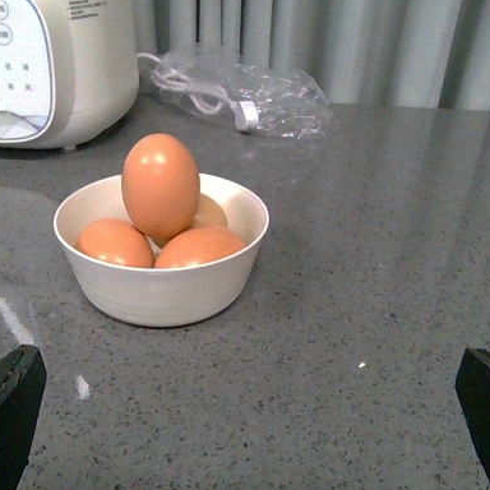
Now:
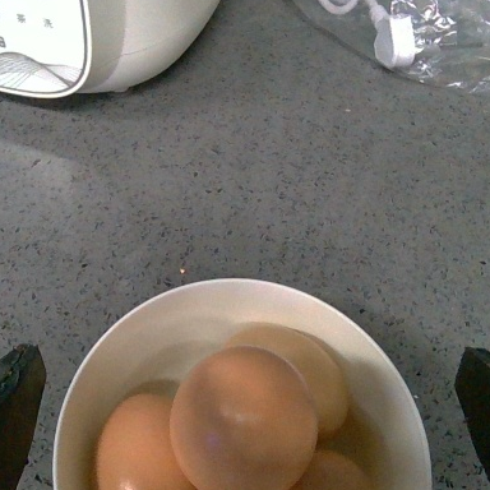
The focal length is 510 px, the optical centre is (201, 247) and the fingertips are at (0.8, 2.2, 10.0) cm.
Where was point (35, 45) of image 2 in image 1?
[18, 103]
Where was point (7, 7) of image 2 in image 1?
[2, 80]
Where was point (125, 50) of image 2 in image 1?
[75, 109]
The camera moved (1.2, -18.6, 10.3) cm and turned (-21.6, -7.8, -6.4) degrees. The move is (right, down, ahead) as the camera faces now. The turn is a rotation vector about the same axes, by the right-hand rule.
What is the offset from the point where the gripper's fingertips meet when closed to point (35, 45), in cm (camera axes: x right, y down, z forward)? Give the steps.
Same point in image 1: (18, 103)
Lens distortion: small
Without the rotation = (18, 103) rotated by (21.6, 7.8, 6.4) degrees = (96, -151)
Parallax in y = -151 - 45 = -196 px
Pixels from centre = -151 - 247 = -398 px
Depth = (focal length × move down - pixels from centre × move ahead) / parallax = (510 × (-18.6) - (-398) × 10.3) / (-196) = (-9486 - (-4099.4)) / (-196) = -5386.6 / (-196) = 27.5 cm
Right of the camera ≈ -9.1 cm
Down from the camera ≈ -11.0 cm
Offset = (right, down, depth) - fingertips = (-9.1, -11.0, 27.5) - (0.8, 2.2, 10.0) = (-9.9, -13.2, 17.5) cm
If I closed now, would that point be between the fingertips? no
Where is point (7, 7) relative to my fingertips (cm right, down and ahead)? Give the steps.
Same point in image 1: (2, 80)
Lens distortion: small
Without the rotation = (2, 80) rotated by (21.6, 7.8, 6.4) degrees = (77, -185)
Parallax in y = -185 - 7 = -192 px
Pixels from centre = -185 - 247 = -432 px
Depth = (focal length × move down - pixels from centre × move ahead) / parallax = (510 × (-18.6) - (-432) × 10.3) / (-192) = (-9486 - (-4449.6)) / (-192) = -5036.4 / (-192) = 26.2 cm
Right of the camera ≈ -10.1 cm
Down from the camera ≈ -12.5 cm
Offset = (right, down, depth) - fingertips = (-10.1, -12.5, 26.2) - (0.8, 2.2, 10.0) = (-10.9, -14.7, 16.2) cm
If I closed now, would that point be between the fingertips? no
